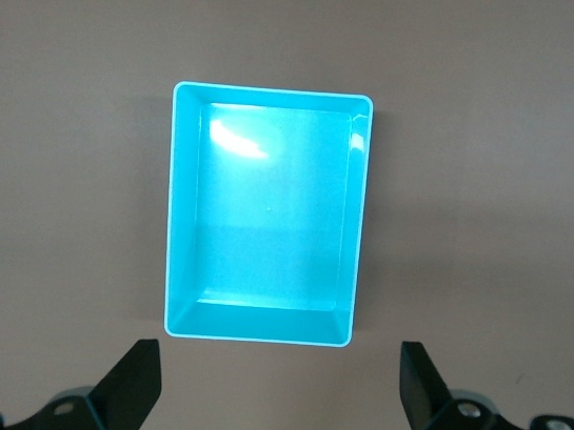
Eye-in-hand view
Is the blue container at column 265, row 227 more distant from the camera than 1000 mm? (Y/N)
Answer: N
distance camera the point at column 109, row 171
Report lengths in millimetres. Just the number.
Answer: 608
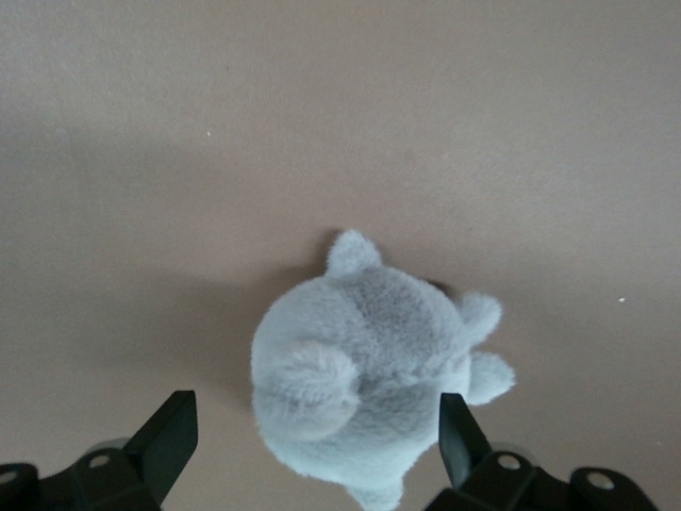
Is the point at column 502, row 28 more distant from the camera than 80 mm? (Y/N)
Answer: Y
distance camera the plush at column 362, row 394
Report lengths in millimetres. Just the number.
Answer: 148
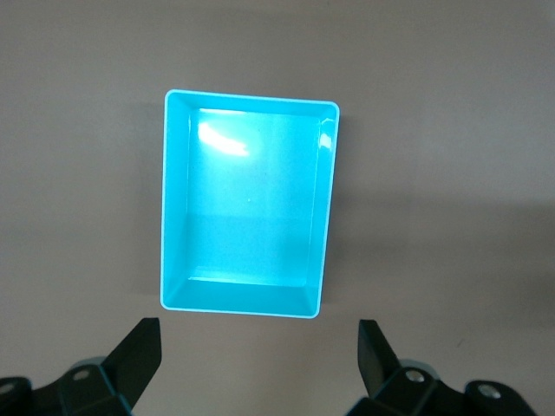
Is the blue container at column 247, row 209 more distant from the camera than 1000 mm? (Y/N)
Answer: N
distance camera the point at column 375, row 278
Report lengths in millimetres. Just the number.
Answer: 614
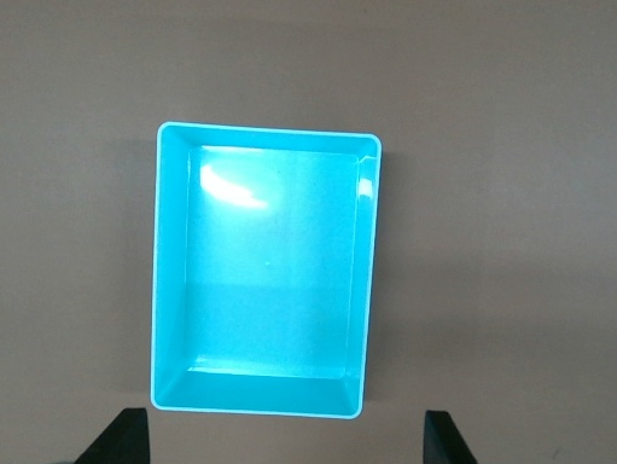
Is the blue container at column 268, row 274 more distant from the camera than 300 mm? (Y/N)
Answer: Y
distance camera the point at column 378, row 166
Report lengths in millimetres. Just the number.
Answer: 516
